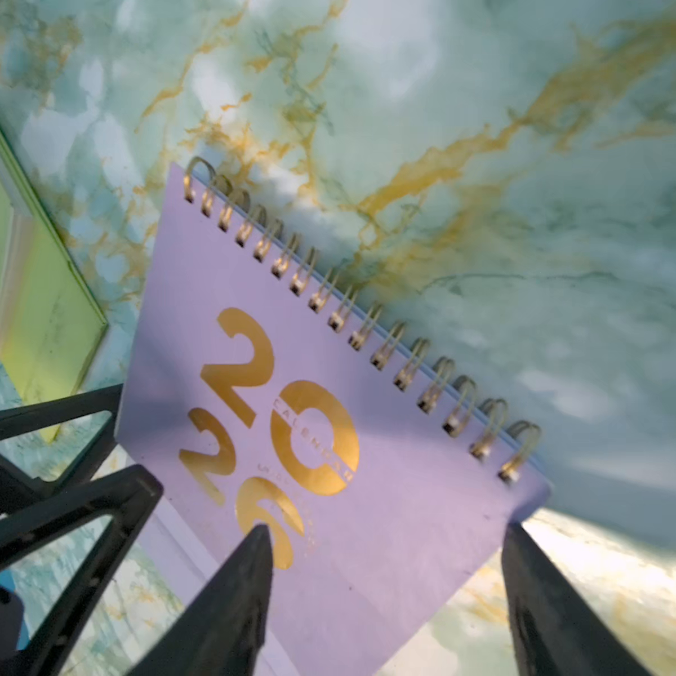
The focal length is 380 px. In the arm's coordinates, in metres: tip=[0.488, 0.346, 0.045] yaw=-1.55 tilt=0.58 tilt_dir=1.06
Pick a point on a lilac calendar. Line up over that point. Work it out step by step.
Lilac calendar: pixel (341, 467)
Going straight down, the gripper lands at: (408, 506)
Error right in the picture ≈ -0.023 m
Error up in the picture ≈ 0.004 m
Picture right, in the arm's axes = (cos(yaw), sin(yaw)) = (cos(-1.55), sin(-1.55)) = (0.021, -1.000)
Picture up, in the arm's axes = (-sin(yaw), cos(yaw)) = (1.000, 0.021)
Move = error right × picture right + error up × picture up = -0.023 × (0.021, -1.000) + 0.004 × (1.000, 0.021) = (0.004, 0.023) m
Goal = tip + move = (0.488, 0.346) + (0.004, 0.023) = (0.492, 0.369) m
Distance to move = √(0.004² + 0.023²) = 0.023 m
Lined up before the move (within 0.02 m)? 0.023 ≥ 0.02, so no
